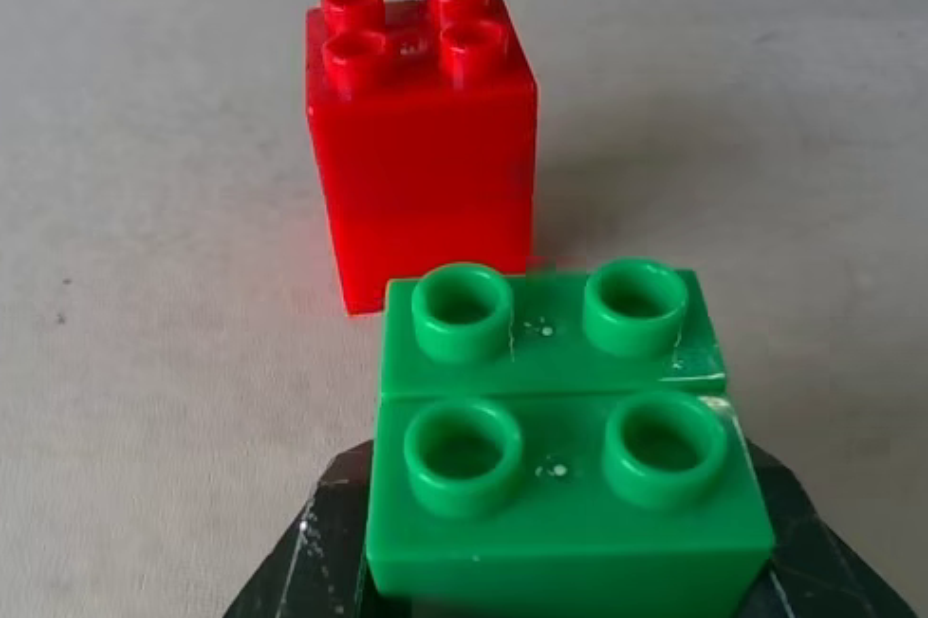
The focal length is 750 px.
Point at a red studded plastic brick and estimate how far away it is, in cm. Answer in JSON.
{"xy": [420, 86], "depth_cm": 10.9}
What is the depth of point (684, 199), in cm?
15.0
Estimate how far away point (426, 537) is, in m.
0.064
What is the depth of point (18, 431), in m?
0.119
